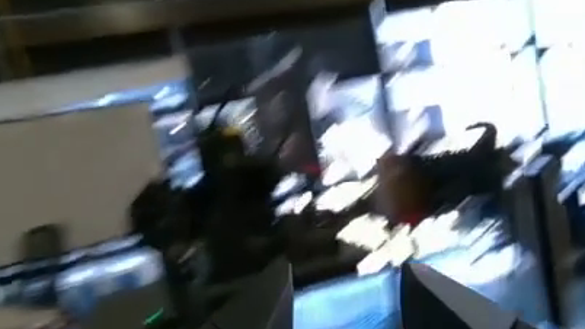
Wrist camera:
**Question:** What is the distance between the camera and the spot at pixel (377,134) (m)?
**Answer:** about 4.012 metres

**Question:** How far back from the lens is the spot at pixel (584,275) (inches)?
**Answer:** about 121.4 inches

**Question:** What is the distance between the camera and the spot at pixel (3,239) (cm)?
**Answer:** about 305.8 centimetres

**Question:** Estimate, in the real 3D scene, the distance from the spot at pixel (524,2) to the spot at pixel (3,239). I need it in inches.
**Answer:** about 177.1 inches

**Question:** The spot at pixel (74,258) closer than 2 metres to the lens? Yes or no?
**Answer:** no

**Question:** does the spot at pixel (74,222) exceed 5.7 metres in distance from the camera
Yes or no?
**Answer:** no

